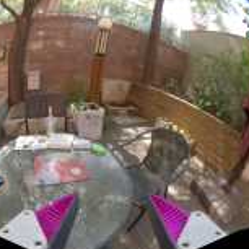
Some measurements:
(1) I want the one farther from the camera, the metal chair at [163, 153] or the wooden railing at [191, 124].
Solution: wooden railing
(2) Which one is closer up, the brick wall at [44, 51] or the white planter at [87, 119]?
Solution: white planter
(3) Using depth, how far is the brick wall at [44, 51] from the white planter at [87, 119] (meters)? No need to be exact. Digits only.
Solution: 2.2
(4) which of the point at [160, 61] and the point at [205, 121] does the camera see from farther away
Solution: point at [160, 61]
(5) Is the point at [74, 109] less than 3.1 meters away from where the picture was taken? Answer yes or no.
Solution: yes
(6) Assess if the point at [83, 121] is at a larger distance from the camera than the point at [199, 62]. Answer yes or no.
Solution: no
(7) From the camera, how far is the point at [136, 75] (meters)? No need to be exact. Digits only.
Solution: 4.2
